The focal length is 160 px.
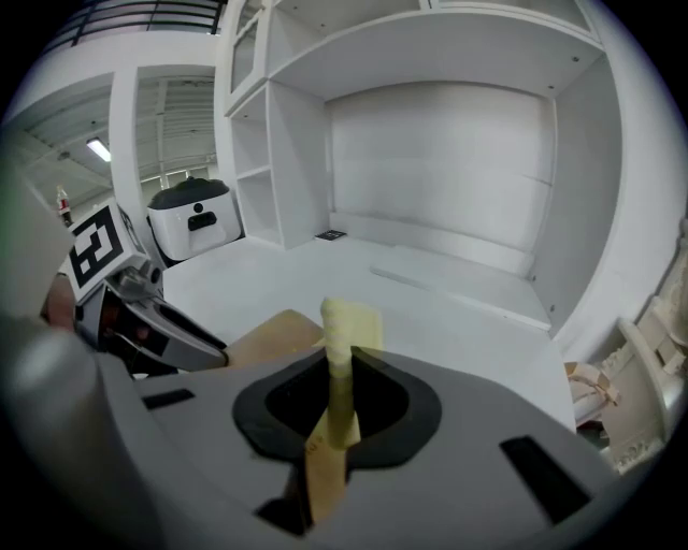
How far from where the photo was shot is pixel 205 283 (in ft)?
1.122

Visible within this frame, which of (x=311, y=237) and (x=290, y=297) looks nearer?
(x=290, y=297)

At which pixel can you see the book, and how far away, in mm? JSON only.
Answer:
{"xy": [269, 335], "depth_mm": 167}

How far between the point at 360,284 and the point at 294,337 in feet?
0.653

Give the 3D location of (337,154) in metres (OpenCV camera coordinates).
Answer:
(-0.024, -0.427, 0.526)

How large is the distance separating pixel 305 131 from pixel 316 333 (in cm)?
56.5

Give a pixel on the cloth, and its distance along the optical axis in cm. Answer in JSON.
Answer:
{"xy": [344, 355], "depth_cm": 8.9}

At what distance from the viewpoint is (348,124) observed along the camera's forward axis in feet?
1.468

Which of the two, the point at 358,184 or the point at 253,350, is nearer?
the point at 253,350

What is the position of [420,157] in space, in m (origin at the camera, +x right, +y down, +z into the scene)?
(0.222, -0.322, 0.386)

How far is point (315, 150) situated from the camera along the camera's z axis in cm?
47.0

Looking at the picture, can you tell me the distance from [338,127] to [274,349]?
0.676 m

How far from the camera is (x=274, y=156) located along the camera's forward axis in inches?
14.53

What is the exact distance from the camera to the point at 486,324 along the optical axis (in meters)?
0.218

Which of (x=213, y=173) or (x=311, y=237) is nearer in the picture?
(x=311, y=237)

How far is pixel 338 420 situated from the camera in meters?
0.086

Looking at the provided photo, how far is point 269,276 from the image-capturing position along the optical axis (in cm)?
36.8

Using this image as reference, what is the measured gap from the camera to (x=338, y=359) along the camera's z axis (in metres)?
0.088

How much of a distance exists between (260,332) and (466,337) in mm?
289
